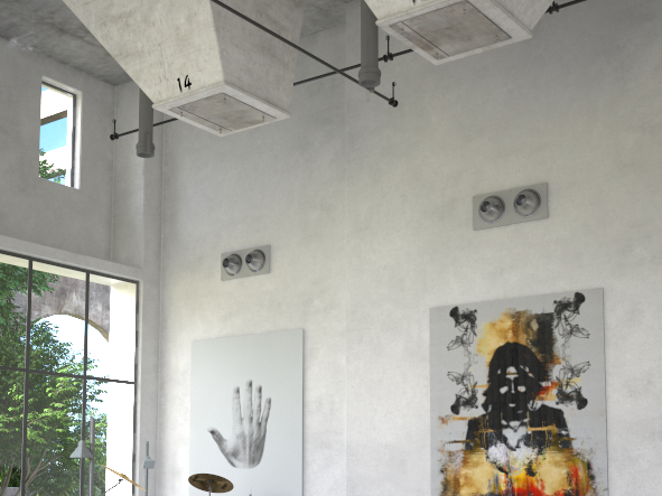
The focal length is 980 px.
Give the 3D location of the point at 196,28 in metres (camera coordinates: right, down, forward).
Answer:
(-1.48, -2.38, 11.15)

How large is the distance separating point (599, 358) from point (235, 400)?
6.11 meters

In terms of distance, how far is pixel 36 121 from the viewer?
1642 centimetres

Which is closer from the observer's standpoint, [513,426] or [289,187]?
[513,426]

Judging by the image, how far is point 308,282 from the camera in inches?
600

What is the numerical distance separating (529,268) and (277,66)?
4011mm

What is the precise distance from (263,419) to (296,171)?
3.93 metres

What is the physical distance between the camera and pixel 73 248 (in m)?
16.6

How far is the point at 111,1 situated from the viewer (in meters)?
11.8

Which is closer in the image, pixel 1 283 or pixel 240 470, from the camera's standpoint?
pixel 240 470

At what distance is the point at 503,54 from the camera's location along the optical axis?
1354 centimetres

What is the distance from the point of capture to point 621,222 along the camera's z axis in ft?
39.8

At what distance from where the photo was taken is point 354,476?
533 inches

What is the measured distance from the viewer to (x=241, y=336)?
1578cm

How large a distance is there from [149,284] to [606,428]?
838 centimetres

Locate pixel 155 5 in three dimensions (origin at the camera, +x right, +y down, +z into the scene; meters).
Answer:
(-1.99, -2.70, 11.44)

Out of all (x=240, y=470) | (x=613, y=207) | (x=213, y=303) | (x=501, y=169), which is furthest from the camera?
(x=213, y=303)

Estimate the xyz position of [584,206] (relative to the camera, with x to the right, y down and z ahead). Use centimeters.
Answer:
(309, -48, 1243)

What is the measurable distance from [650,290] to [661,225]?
764mm

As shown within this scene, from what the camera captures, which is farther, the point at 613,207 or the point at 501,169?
the point at 501,169

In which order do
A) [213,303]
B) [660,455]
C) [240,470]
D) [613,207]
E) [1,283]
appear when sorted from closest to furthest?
1. [660,455]
2. [613,207]
3. [240,470]
4. [213,303]
5. [1,283]

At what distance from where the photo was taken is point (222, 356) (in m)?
15.9

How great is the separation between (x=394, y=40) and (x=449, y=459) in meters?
6.01
